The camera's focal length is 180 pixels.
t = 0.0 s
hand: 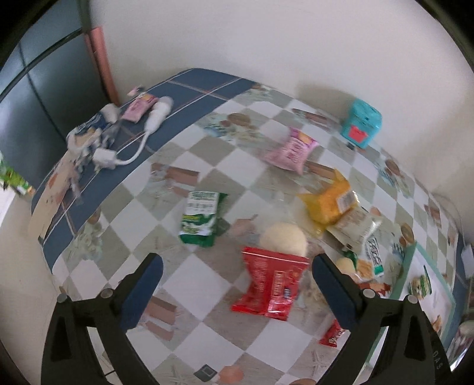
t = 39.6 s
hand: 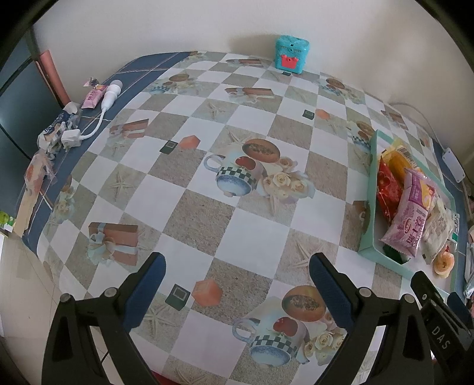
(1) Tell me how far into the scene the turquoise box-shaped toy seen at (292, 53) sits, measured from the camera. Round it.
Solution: about 30cm
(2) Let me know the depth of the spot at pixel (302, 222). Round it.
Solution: about 20cm
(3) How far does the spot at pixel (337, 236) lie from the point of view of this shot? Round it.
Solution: about 19cm
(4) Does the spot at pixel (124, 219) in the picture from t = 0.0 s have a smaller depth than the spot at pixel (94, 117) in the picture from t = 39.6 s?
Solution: yes
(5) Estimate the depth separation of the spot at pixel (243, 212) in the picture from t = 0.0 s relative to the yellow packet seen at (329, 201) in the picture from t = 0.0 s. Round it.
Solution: about 3cm
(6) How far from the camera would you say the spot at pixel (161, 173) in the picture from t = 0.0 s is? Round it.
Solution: about 29cm
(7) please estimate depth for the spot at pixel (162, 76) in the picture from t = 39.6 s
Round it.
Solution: about 35cm
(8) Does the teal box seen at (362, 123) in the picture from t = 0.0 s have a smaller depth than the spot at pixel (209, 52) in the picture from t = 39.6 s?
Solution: yes
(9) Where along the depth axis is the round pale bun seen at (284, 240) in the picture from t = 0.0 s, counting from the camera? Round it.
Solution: about 20cm
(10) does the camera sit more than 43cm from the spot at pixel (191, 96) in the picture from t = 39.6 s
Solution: no
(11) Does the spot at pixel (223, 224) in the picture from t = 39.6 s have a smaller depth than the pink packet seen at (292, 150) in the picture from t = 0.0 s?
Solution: yes
